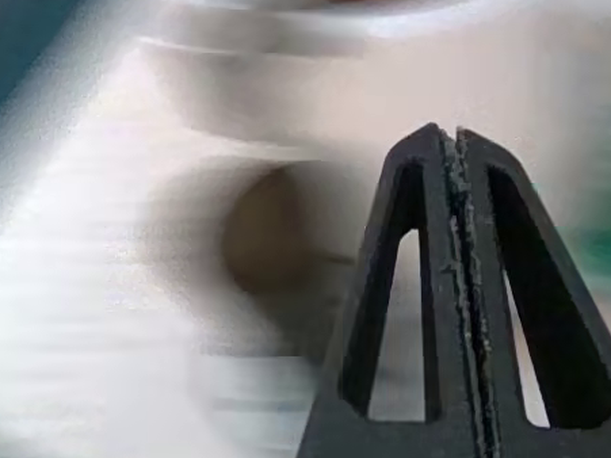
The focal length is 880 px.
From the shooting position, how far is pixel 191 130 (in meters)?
0.685

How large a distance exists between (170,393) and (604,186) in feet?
0.947

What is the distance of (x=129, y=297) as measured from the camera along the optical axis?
0.605 meters

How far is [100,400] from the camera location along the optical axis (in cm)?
56.4

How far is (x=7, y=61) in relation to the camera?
133.4 centimetres

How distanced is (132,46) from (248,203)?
416 millimetres

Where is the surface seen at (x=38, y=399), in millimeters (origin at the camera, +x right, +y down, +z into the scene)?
(-171, 109, 581)

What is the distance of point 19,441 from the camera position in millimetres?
566

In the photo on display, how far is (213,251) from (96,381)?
8.69 inches

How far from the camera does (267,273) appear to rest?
0.384 m

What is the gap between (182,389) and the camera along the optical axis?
0.550m

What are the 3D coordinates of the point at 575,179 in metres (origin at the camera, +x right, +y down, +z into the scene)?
(0.142, -0.026, 0.448)

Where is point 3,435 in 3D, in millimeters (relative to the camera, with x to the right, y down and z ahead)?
(-190, 131, 573)

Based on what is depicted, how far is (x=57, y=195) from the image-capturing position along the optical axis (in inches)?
27.03

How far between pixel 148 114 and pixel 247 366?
27.0 cm

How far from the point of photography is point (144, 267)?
2.026 ft
